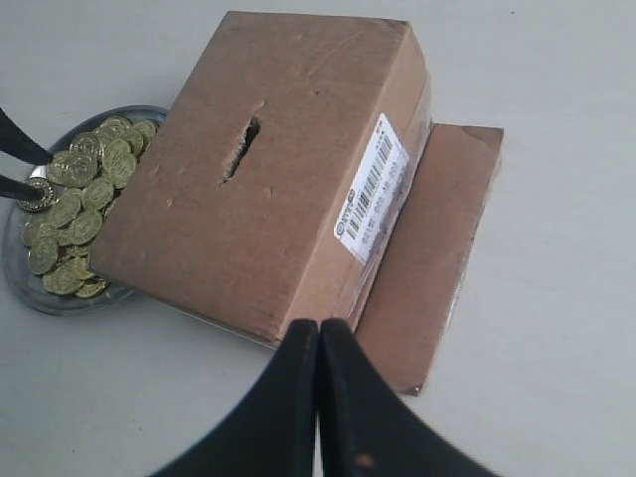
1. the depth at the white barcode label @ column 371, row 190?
about 0.273 m
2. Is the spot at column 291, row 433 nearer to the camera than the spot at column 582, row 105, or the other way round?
the spot at column 291, row 433
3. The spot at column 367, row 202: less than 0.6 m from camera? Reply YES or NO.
YES
